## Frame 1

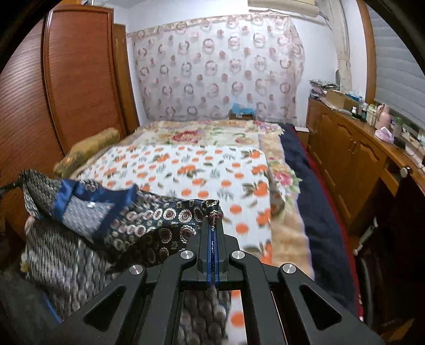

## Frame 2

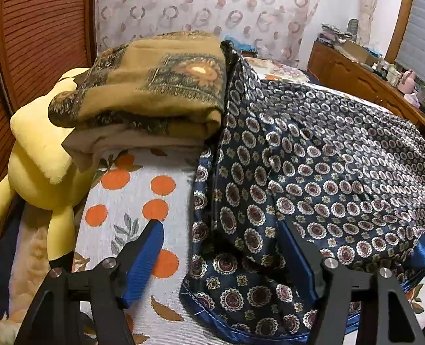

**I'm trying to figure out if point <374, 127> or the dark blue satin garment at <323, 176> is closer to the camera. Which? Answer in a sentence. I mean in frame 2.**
The dark blue satin garment at <323, 176> is closer to the camera.

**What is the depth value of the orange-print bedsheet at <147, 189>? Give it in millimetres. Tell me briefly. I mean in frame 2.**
158 mm or so.

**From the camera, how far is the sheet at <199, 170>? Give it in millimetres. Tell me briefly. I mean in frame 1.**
Around 372 mm.

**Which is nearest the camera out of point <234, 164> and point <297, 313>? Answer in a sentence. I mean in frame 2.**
Point <297, 313> sits closer.

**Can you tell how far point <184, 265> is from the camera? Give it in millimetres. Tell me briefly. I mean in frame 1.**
Approximately 69 mm.

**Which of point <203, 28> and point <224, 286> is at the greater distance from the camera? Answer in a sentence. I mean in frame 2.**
Point <203, 28> is the more distant one.

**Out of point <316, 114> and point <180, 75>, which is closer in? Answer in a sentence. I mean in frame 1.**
The closer one is point <316, 114>.

